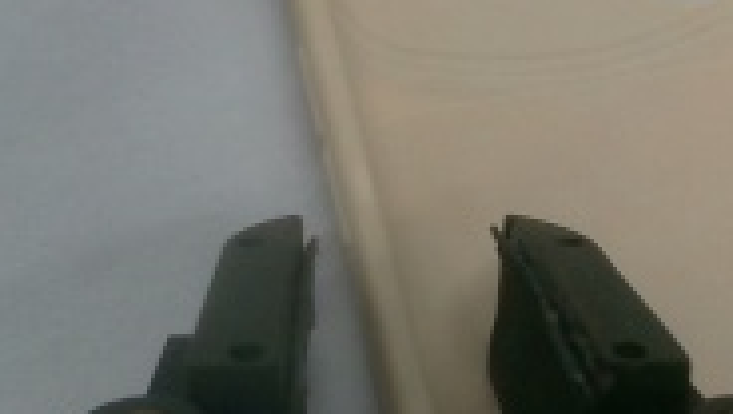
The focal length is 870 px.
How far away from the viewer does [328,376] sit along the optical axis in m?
0.11

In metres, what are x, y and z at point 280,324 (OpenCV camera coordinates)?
(-0.007, 0.010, 0.073)

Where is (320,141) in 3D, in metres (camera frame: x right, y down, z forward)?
(-0.006, -0.009, 0.119)

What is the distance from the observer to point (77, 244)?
111 millimetres

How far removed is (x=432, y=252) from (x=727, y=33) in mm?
60

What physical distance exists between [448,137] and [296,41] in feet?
0.08

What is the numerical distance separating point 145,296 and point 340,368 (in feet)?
0.09

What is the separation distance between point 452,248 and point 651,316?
39 millimetres

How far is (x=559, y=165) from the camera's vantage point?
12.1cm

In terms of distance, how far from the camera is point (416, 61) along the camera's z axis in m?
0.12

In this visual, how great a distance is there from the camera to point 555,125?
12.5cm

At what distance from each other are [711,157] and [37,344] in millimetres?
97

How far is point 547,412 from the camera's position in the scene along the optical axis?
7.7 centimetres

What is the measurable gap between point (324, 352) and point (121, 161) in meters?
0.04

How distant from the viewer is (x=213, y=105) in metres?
0.12

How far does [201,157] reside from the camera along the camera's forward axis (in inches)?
4.61

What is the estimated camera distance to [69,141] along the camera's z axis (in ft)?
0.38

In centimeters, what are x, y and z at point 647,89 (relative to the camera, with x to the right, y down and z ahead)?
(4.1, -1.7, 12.9)
